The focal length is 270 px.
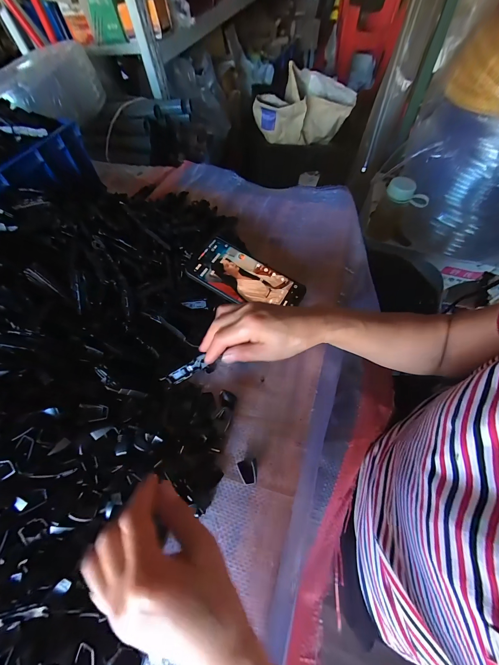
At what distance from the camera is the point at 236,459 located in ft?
0.960

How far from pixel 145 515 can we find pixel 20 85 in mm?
875

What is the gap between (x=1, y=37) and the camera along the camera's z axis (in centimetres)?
116.4

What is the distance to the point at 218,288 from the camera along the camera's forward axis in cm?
37.8

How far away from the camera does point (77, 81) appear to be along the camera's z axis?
0.651m

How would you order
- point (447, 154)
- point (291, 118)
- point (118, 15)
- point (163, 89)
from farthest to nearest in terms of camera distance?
point (291, 118) → point (163, 89) → point (118, 15) → point (447, 154)

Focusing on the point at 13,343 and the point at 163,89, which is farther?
the point at 163,89

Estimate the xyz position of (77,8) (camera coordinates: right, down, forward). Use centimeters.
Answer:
(-46.5, -87.8, 72.6)

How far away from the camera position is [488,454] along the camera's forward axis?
0.192m

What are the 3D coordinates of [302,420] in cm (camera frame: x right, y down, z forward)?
(6.2, 10.2, 31.1)

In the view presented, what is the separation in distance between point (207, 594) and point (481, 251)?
91.4cm

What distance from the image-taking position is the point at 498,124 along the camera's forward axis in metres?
0.529

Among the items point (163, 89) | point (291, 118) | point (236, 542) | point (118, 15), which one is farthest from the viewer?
point (291, 118)

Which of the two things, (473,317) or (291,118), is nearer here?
(473,317)

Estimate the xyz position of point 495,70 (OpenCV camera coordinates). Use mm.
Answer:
(444, -472, 484)

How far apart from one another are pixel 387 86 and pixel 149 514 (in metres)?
1.222

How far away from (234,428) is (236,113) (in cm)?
125.9

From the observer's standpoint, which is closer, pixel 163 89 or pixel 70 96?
pixel 70 96

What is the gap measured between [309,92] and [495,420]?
1.210 meters

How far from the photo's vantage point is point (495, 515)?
171 millimetres

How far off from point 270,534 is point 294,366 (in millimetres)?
175

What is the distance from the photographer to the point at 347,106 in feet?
3.150

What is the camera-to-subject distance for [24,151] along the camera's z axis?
1.390 ft
